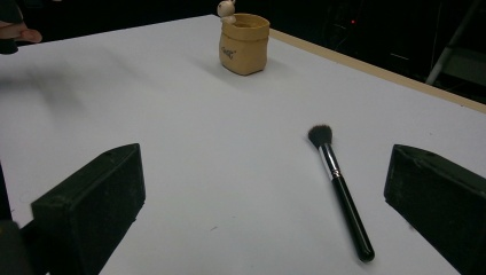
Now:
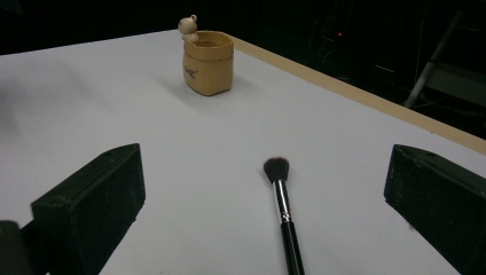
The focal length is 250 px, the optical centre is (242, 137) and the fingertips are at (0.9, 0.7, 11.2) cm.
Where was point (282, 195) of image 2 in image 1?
[329, 155]
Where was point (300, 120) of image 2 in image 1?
[335, 96]
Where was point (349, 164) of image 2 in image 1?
[385, 133]
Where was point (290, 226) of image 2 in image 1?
[341, 181]
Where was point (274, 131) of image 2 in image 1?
[312, 105]
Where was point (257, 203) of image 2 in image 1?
[306, 164]
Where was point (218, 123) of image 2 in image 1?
[258, 98]
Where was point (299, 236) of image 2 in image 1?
[349, 190]
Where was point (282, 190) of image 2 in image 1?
[329, 152]
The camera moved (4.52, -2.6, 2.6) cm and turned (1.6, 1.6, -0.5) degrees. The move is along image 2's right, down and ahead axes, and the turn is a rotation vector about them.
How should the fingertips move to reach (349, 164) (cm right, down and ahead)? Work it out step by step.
In image 1: (385, 133)
Lens distortion: small
Corrected for the turn = (385, 133) rotated by (-1.6, -1.6, 0.5) degrees = (376, 141)
Shift in x = 376 - 349 = 27 px
Pixels from centre = 376 - 242 = 134 px
Depth = (focal length * move right - pixels from centre * move ahead) / shift = (250 * 4.52 - 134 * 2.6) / 27 = (1130 - 348.4) / 27 = 781.6 / 27 = 28.9 cm
Right of the camera = (x - centre x) * depth / focal length = (349 - 242) * 28.9 / 250 = 12.4 cm
Down from the camera = (y - centre y) * depth / focal length = (164 - 137) * 28.9 / 250 = 3.1 cm
Offset = (right, down, depth) - fingertips = (12.4, 3.1, 28.9) - (0.9, 0.7, 11.2) = (11.5, 2.4, 17.7) cm
Is that point where the fingertips would close? no
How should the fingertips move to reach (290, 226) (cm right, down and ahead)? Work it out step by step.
In image 1: (341, 181)
Lens distortion: small
Corrected for the turn = (341, 181) rotated by (-1.6, -1.6, 0.5) degrees = (333, 189)
Shift in x = 333 - 290 = 43 px
Pixels from centre = 333 - 242 = 91 px
Depth = (focal length * move right - pixels from centre * move ahead) / shift = (250 * 4.52 - 91 * 2.6) / 43 = (1130 - 236.6) / 43 = 893.4 / 43 = 20.8 cm
Right of the camera = (x - centre x) * depth / focal length = (290 - 242) * 20.8 / 250 = 4.0 cm
Down from the camera = (y - centre y) * depth / focal length = (226 - 137) * 20.8 / 250 = 7.4 cm
Offset = (right, down, depth) - fingertips = (4.0, 7.4, 20.8) - (0.9, 0.7, 11.2) = (3.1, 6.7, 9.6) cm
Is that point where the fingertips would close? no
